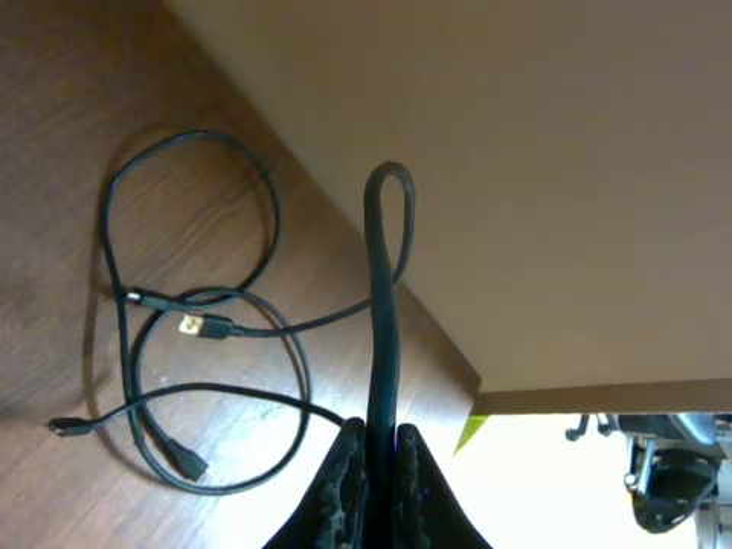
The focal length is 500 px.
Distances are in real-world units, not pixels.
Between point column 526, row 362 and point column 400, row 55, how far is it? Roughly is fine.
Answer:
0.39 m
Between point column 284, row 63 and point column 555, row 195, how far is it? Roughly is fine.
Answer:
0.29 m
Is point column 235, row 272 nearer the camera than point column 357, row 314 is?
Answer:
yes
